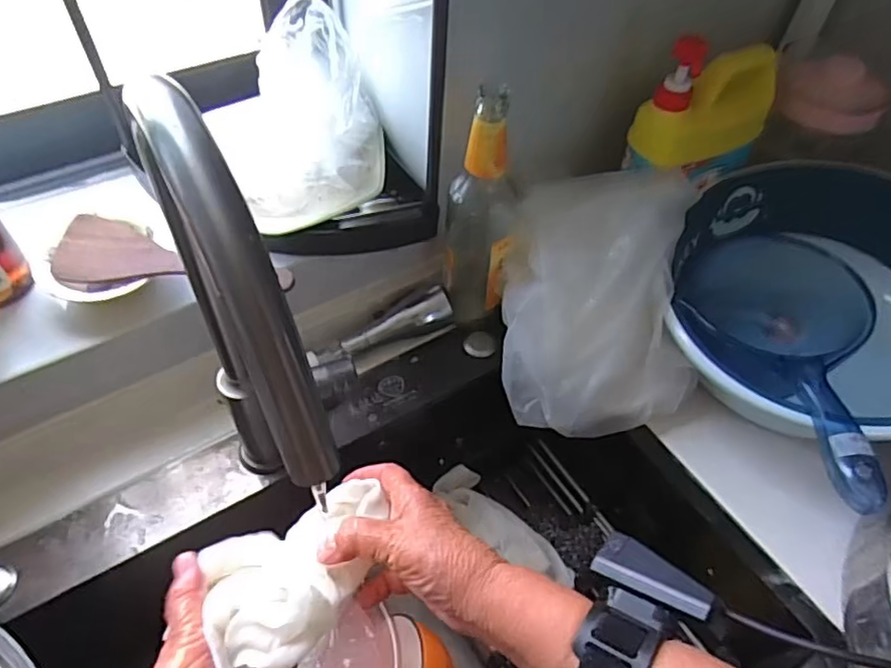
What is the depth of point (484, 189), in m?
0.55
